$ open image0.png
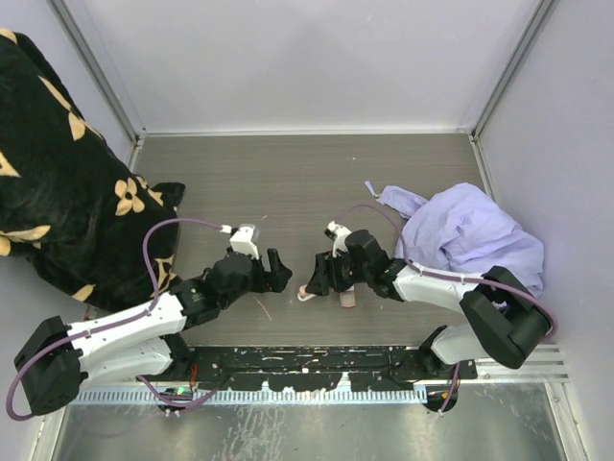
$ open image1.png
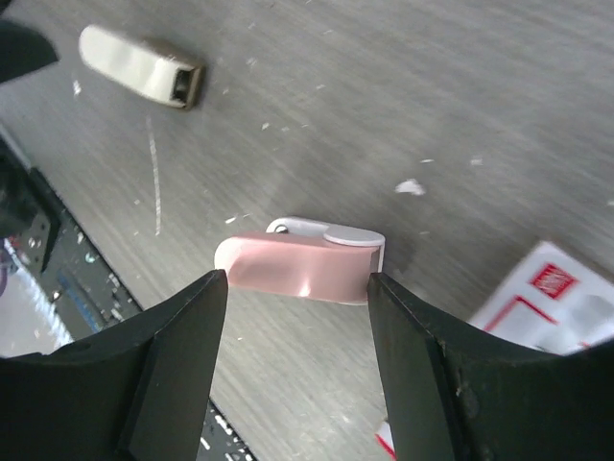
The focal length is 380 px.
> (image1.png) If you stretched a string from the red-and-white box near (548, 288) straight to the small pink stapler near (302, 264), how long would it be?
About 84 mm apart.
